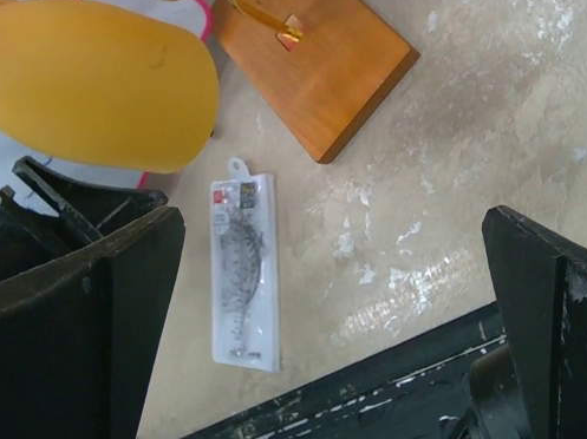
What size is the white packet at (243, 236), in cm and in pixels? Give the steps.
Real size ≈ 19.3 cm
Edges: (242, 160), (246, 367)
Apparent size = √((246 - 242)² + (367 - 160)²) = 207 px
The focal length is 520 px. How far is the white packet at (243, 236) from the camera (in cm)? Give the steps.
Distance from the camera = focal length × real size / apparent size = 520 × 19.3 / 207 = 48.5 cm
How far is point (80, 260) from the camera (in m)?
0.100
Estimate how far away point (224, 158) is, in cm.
51.3
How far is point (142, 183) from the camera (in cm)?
57.4
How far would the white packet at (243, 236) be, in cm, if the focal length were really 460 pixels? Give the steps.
Distance from the camera = focal length × real size / apparent size = 460 × 19.3 / 207 = 42.9 cm
